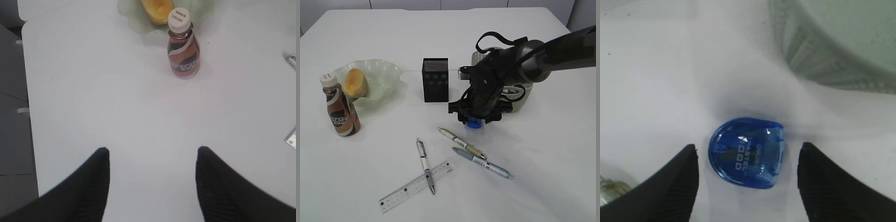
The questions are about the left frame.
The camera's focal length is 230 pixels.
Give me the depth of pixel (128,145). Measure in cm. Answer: 45.4
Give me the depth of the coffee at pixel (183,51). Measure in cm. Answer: 36.8
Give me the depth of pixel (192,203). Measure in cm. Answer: 40.1
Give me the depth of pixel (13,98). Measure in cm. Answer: 124.0
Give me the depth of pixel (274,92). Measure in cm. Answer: 42.1
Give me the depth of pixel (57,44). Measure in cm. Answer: 56.1
